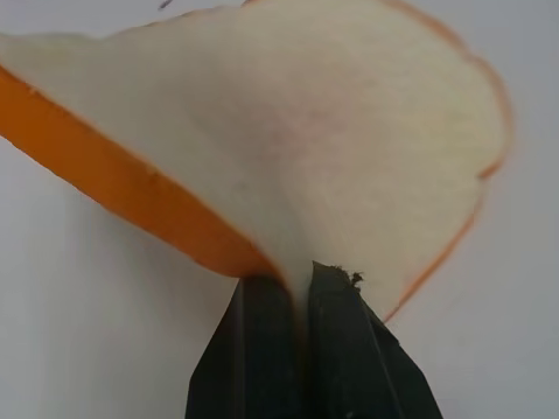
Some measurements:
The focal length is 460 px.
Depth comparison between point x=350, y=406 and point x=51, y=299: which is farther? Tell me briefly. Comparing point x=350, y=406 with point x=51, y=299, the object at greater depth is point x=51, y=299.
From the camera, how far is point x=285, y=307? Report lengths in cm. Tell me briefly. Along the camera's viewing axis, point x=285, y=307 is 7.3cm out.
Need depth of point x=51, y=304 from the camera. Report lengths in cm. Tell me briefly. In camera coordinates, point x=51, y=304 has a depth of 15.2cm.
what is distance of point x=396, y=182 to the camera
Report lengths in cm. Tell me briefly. Point x=396, y=182 sits 12.9cm from the camera.
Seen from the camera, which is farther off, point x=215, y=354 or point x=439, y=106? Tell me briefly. Looking at point x=215, y=354 and point x=439, y=106, the one further back is point x=439, y=106.
